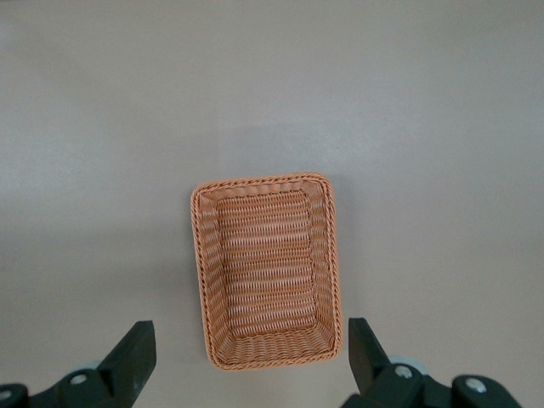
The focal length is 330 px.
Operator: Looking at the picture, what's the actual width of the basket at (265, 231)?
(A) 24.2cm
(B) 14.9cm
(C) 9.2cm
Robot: (A)
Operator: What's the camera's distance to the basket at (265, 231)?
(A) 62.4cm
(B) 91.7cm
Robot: (A)
